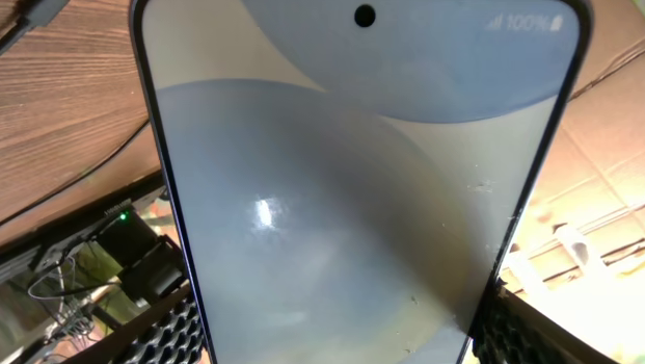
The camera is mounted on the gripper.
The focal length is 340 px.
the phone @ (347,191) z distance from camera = 3 inches.
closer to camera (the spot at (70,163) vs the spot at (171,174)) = The spot at (171,174).
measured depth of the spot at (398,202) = 3 inches.
